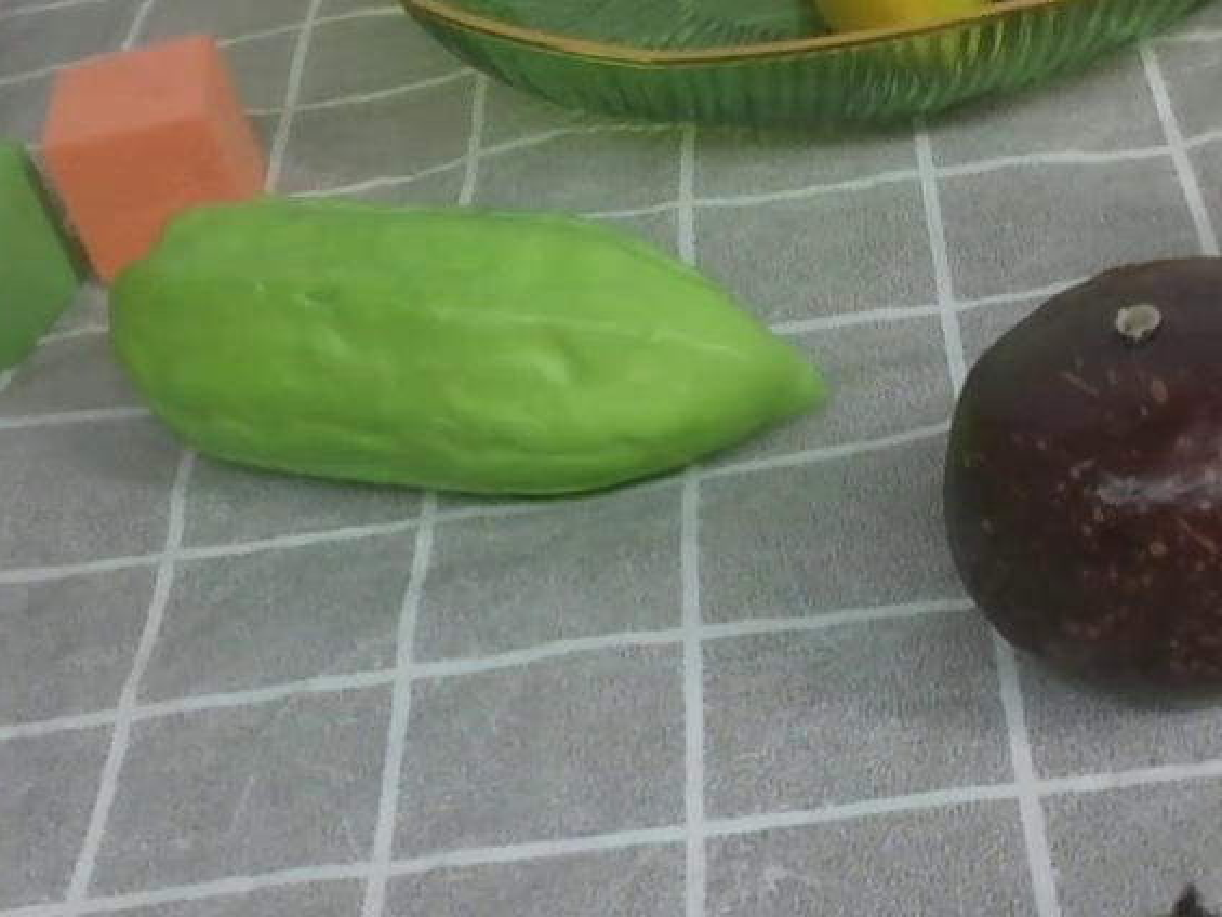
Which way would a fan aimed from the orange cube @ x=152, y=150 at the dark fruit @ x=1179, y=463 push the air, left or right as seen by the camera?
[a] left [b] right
b
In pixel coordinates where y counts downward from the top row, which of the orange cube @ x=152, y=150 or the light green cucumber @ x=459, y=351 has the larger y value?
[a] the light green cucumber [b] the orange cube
a
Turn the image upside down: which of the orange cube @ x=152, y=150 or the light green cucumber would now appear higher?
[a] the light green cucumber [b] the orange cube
a
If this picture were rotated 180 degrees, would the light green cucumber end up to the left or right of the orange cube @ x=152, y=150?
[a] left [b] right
a
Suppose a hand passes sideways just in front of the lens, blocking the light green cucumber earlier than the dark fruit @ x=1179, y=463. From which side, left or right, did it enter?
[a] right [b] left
b
